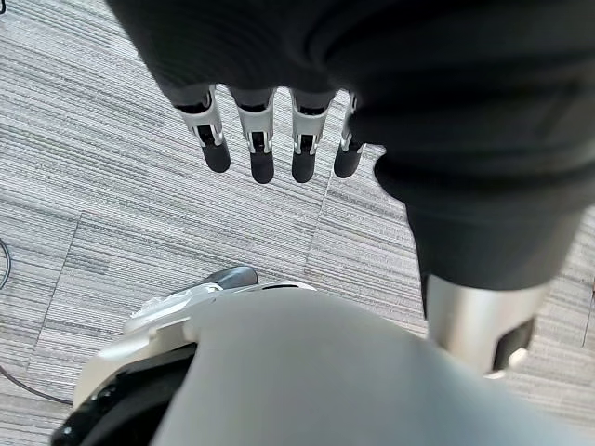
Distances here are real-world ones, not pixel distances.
### Between point (x=191, y=72) and point (x=346, y=357), how far is it? Roughly is fine.
Roughly 9 centimeters

### Estimate the distance that separates point (x=61, y=382) and point (x=352, y=91). Roughly is fine.
Roughly 69 centimeters

### Tell me how far into the scene point (x=61, y=382) sits, measured from the camera. Roughly is fine.
Roughly 51 centimeters

### For this image, is the camera closer to point (x=352, y=91) or not, when compared with point (x=33, y=150)? Reply YES or NO.
YES

### Which object, point (x=535, y=350) or point (x=191, y=72), has more distance to the camera?
Point (x=535, y=350)

### what depth is point (x=346, y=357) at
Roughly is fine.
Roughly 7 centimeters

